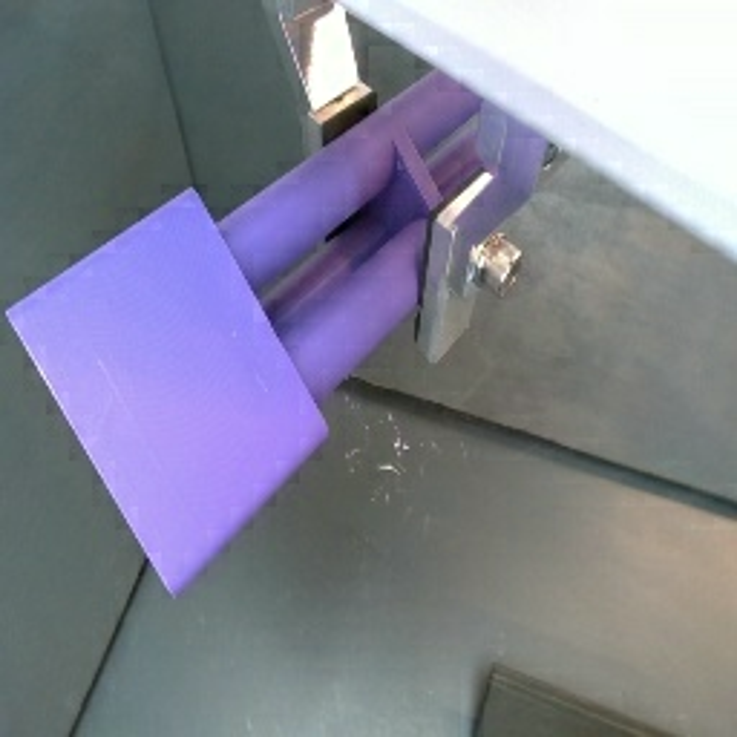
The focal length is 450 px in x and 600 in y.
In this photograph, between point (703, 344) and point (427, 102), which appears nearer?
point (427, 102)

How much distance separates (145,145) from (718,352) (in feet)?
1.25

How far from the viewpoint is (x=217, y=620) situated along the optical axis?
0.873ft

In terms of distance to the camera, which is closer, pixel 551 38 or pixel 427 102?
pixel 551 38

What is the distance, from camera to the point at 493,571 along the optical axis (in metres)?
0.28

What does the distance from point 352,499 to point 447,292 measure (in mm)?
189

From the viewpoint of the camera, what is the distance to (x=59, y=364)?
0.09 metres

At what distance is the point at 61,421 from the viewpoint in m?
0.25

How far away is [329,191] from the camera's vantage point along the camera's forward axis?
12.8 centimetres

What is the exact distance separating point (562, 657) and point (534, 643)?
0.055ft

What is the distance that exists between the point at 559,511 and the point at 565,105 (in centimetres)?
26.8

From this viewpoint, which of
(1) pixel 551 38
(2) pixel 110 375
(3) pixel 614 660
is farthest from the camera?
(3) pixel 614 660

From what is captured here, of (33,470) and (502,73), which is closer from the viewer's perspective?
(502,73)

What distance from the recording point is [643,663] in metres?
0.26

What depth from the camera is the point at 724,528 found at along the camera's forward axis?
11.36 inches

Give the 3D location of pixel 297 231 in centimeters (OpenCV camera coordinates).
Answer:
(-1.7, -2.9, 12.4)

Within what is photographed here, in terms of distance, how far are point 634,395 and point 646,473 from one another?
41 mm

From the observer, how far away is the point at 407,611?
10.56 inches

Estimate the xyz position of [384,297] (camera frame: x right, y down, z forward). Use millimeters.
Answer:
(7, -16, 131)

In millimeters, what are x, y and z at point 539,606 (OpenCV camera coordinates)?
(108, 106, 269)

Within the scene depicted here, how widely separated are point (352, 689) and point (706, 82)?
0.26 m

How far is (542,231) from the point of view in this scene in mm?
286

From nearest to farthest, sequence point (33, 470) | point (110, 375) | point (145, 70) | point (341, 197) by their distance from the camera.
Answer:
point (110, 375), point (341, 197), point (33, 470), point (145, 70)
